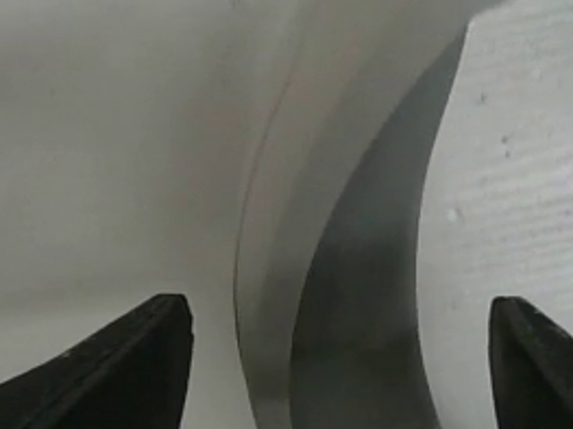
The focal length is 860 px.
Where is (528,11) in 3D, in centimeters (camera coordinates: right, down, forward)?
(4.9, -4.1, 16.8)

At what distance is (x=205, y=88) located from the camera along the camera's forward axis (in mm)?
173

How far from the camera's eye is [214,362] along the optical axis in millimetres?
195

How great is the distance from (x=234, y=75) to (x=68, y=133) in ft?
0.116

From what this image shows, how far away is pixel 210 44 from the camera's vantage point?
0.170 m

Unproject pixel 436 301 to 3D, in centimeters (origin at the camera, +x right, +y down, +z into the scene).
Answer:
(3.4, 2.0, 19.0)

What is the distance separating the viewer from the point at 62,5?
0.550 feet

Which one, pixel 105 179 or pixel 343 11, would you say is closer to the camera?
pixel 343 11

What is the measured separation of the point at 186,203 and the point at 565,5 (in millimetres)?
88

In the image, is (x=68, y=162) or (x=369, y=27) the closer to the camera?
(x=369, y=27)

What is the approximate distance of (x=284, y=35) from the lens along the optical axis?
0.556ft

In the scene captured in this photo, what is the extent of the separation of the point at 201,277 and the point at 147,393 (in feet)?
0.218

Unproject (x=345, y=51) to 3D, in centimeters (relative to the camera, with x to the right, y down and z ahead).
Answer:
(0.7, -1.9, 10.2)

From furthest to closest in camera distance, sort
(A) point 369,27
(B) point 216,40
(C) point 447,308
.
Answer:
1. (C) point 447,308
2. (B) point 216,40
3. (A) point 369,27

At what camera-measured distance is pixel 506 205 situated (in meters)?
0.182

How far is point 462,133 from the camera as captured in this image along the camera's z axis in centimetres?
17.7

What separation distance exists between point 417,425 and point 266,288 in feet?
0.275

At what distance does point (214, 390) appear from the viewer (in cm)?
19.7

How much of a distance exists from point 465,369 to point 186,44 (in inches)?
3.79

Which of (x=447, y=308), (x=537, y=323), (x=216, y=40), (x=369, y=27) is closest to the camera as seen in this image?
(x=369, y=27)

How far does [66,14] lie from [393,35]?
9.2 centimetres

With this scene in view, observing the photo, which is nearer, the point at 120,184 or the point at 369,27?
the point at 369,27

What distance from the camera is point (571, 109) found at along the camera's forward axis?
175 mm
